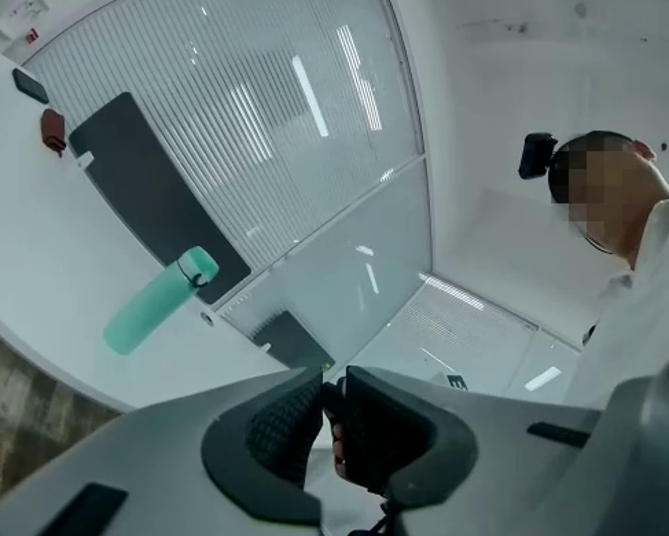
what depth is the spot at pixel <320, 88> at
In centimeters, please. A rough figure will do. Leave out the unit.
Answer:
75
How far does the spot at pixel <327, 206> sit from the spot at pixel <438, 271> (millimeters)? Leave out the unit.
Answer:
1592
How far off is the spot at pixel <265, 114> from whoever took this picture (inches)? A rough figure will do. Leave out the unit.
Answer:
27
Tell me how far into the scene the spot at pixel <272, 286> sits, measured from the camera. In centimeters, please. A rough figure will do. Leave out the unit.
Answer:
100
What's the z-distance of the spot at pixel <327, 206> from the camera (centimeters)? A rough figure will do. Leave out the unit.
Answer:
102
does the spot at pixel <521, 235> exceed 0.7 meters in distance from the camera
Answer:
yes
